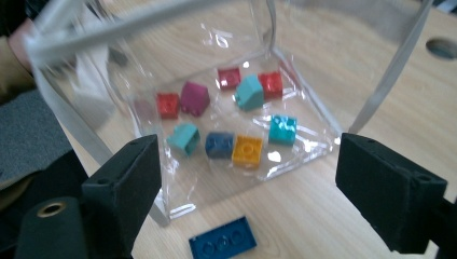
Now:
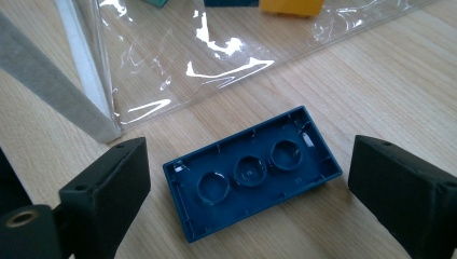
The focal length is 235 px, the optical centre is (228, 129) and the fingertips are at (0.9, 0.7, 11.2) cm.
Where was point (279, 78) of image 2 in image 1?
[239, 197]
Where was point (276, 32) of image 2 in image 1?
[240, 174]
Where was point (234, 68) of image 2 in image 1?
[219, 191]
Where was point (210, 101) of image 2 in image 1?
[209, 208]
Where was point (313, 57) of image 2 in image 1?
[255, 187]
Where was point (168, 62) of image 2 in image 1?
[189, 186]
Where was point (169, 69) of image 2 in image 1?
[190, 190]
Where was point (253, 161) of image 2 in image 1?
[224, 238]
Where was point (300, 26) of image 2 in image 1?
[252, 171]
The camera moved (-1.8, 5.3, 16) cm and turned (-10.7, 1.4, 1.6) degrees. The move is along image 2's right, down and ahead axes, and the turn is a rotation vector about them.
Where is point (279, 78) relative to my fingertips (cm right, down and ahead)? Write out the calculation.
In image 1: (239, 197)
Lens distortion: small
Corrected for the turn = (239, 197) rotated by (10.7, -1.4, -1.6) degrees = (234, 151)
Disparity in y = 151 - 78 = 73 px
Pixels from centre = 151 - 129 = 22 px
Depth = (focal length * move down - pixels from centre * move ahead) / disparity = (235 * 5.3 - 22 * 16) / 73 = (1245.5 - 352) / 73 = 893.5 / 73 = 12.2 cm
Right of the camera = (x - centre x) * depth / focal length = (279 - 228) * 12.2 / 235 = 2.6 cm
Down from the camera = (y - centre y) * depth / focal length = (78 - 129) * 12.2 / 235 = -2.6 cm
Offset = (right, down, depth) - fingertips = (2.6, -2.6, 12.2) - (0.9, 0.7, 11.2) = (1.7, -3.3, 1.0) cm
If I closed now, would that point be between the fingertips? no
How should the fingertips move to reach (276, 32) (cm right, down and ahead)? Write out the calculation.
In image 1: (240, 174)
Lens distortion: small
Corrected for the turn = (240, 174) rotated by (10.7, -1.4, -1.6) degrees = (235, 129)
Disparity in y = 129 - 32 = 97 px
Pixels from centre = 129 - 129 = 0 px
Depth = (focal length * move down - pixels from centre * move ahead) / disparity = (235 * 5.3 - 0 * 16) / 97 = (1245.5 - 0) / 97 = 1245.5 / 97 = 12.8 cm
Right of the camera = (x - centre x) * depth / focal length = (276 - 228) * 12.8 / 235 = 2.6 cm
Down from the camera = (y - centre y) * depth / focal length = (32 - 129) * 12.8 / 235 = -5.3 cm
Offset = (right, down, depth) - fingertips = (2.6, -5.3, 12.8) - (0.9, 0.7, 11.2) = (1.7, -6.0, 1.6) cm
If I closed now, would that point be between the fingertips? no
